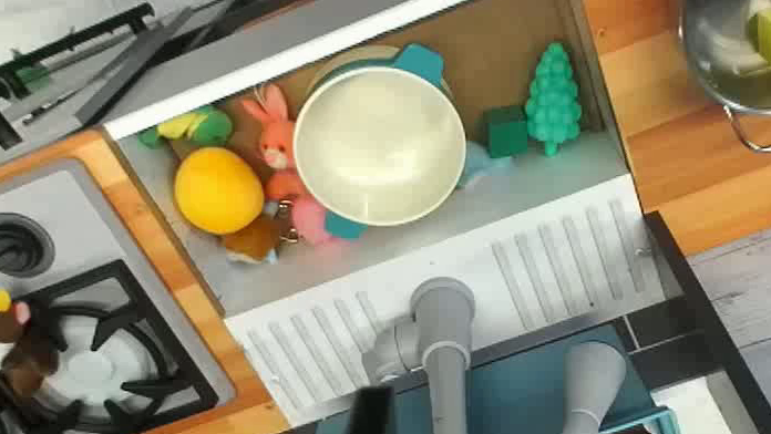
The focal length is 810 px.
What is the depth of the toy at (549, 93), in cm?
60.5
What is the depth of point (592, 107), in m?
0.648
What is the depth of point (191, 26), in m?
0.747
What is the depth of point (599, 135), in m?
0.657
